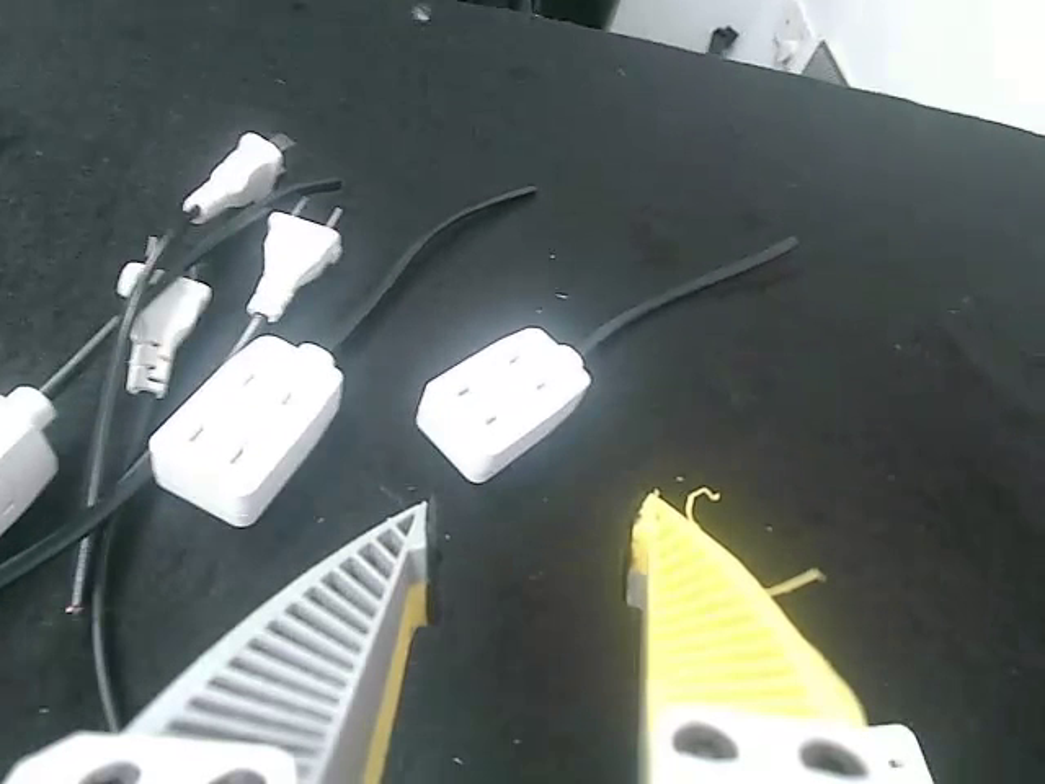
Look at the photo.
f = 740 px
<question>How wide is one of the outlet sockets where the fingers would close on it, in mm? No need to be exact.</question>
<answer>32 millimeters</answer>
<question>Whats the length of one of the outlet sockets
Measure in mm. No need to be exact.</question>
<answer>55 millimeters</answer>
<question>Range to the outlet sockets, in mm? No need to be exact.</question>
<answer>216 millimeters</answer>
